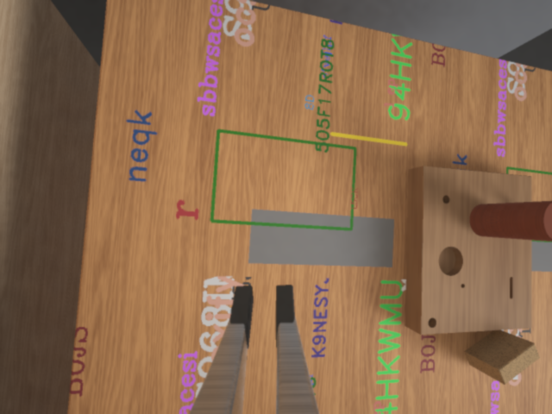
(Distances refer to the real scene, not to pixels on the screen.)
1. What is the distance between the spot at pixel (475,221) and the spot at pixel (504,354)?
144 millimetres.
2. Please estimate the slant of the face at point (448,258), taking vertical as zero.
90°.
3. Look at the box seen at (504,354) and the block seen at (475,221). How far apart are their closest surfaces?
8 millimetres.
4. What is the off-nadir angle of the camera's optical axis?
13°.
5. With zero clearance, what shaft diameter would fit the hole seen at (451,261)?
31 millimetres.
